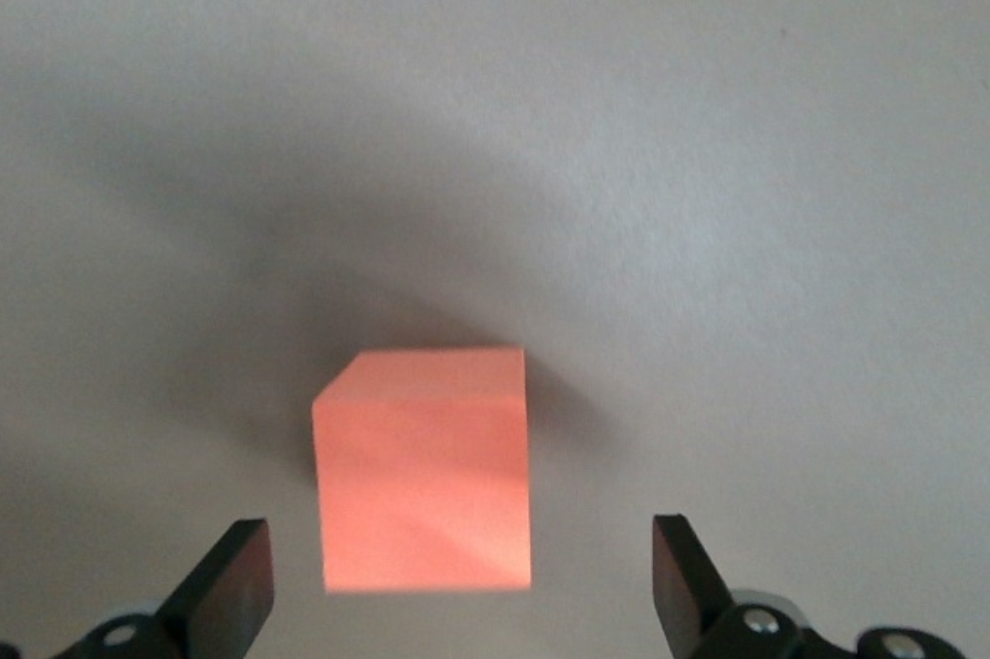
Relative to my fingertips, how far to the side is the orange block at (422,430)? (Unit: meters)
Left: 0.013 m
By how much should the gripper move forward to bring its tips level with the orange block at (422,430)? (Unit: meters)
0.023 m
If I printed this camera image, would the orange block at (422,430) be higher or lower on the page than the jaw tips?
Higher
